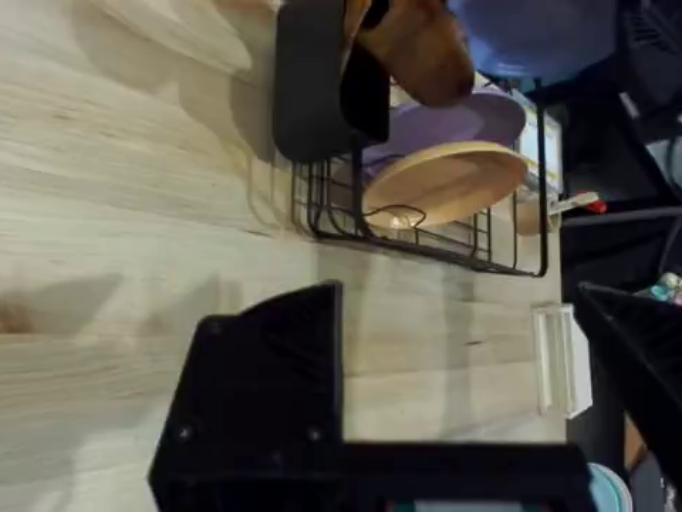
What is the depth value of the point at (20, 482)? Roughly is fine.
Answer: ~319 mm
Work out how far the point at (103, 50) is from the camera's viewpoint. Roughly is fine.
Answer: ~381 mm
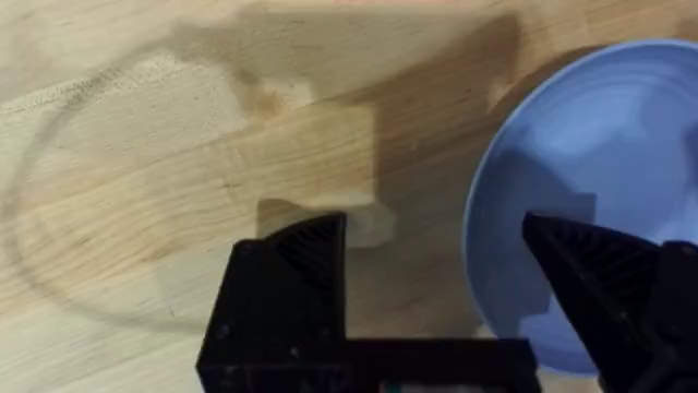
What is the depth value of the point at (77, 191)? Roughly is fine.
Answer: ~189 mm
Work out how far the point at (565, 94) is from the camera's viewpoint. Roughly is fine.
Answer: ~195 mm
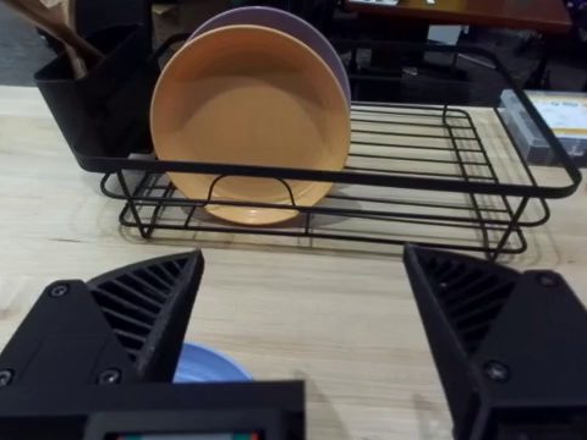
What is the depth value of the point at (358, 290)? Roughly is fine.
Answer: ~372 mm
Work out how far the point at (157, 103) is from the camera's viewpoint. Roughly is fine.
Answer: ~385 mm
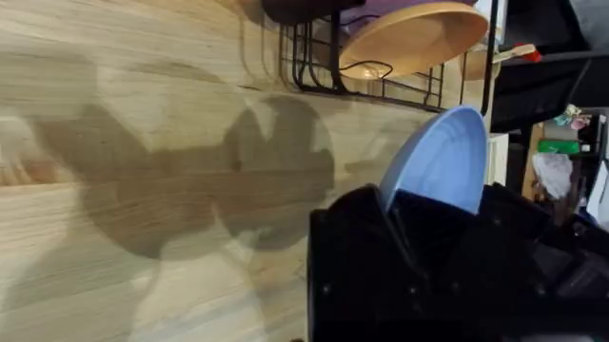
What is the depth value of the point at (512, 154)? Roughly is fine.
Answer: ~1935 mm
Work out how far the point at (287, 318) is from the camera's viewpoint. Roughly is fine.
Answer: ~452 mm
